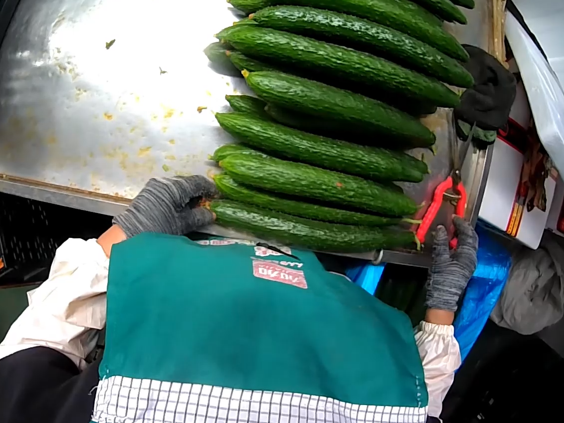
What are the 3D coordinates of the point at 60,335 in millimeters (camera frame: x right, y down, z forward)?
(-221, 132, 235)

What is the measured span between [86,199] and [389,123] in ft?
1.306

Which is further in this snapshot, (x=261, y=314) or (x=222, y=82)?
(x=222, y=82)

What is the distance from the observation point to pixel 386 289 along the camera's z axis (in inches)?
27.26

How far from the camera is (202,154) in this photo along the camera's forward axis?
0.384 metres

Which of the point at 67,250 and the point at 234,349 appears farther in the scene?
the point at 67,250

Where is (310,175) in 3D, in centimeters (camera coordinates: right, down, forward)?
(3.3, -4.0, 34.5)

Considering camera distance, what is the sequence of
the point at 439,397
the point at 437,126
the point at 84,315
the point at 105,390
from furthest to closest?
the point at 437,126 > the point at 439,397 > the point at 84,315 > the point at 105,390

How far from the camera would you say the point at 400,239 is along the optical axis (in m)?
0.427

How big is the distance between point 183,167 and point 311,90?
0.639ft

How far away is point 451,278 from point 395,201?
0.452 feet

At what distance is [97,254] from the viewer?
268 mm

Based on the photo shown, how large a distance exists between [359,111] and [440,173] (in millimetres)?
248

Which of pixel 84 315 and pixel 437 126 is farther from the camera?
pixel 437 126

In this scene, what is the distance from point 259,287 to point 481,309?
0.717m

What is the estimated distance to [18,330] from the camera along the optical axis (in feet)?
0.701

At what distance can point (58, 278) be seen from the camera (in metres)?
0.243

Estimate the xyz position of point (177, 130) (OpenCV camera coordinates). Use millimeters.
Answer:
(-132, -106, 370)

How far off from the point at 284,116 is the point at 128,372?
0.294 m

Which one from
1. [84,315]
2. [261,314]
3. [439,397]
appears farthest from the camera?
[439,397]

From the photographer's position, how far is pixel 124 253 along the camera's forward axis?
21.9 cm

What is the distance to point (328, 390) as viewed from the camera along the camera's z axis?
17.0 centimetres

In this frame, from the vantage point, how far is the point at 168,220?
0.297 m
